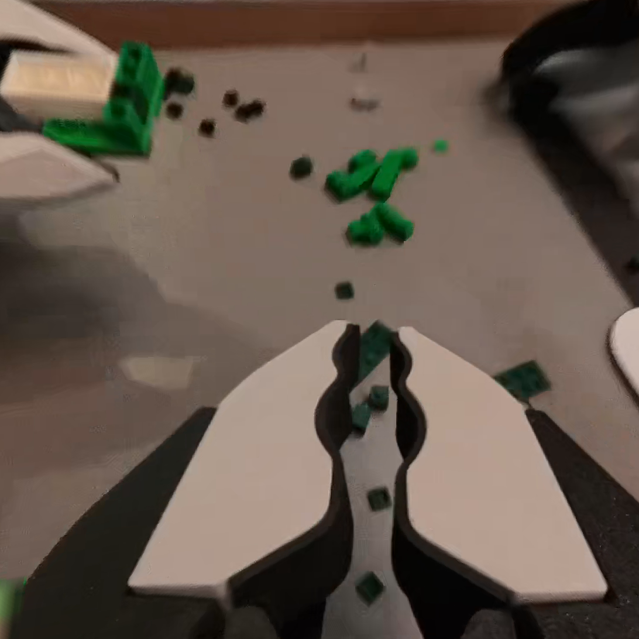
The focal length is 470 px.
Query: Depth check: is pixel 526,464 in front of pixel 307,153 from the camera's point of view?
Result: Yes.
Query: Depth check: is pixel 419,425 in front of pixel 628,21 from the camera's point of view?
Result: Yes.
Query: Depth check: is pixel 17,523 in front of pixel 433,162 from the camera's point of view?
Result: Yes.
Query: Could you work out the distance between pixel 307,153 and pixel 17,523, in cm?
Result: About 24.8 cm, straight-line.
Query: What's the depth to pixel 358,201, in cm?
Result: 29.1 cm.
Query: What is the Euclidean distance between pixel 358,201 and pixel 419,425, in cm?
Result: It comes to 22.1 cm.
